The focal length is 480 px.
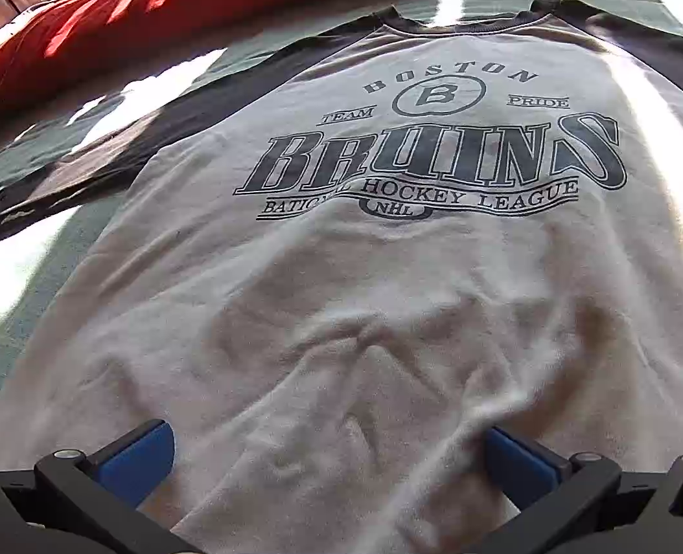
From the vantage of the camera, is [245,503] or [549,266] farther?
[549,266]

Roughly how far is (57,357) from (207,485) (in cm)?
15.1

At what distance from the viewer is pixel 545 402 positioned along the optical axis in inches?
5.88

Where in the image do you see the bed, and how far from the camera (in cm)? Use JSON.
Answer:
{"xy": [23, 257], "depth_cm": 36.7}

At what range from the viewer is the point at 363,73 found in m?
0.37

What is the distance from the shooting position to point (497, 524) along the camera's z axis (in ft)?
0.42

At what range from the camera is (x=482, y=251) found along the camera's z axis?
0.20 metres

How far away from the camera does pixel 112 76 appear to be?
0.78 meters

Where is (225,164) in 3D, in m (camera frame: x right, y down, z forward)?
(-0.081, -0.081, 0.330)

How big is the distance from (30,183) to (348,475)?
56.3 centimetres

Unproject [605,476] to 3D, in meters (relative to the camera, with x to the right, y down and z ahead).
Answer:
(0.050, 0.036, 0.075)

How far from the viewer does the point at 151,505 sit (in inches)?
6.34

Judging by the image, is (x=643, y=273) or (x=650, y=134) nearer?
(x=643, y=273)

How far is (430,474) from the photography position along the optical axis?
14.6 centimetres

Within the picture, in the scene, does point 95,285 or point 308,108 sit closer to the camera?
point 95,285

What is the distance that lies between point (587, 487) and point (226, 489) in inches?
4.90

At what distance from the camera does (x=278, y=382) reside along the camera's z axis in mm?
189

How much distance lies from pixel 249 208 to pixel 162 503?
6.95 inches
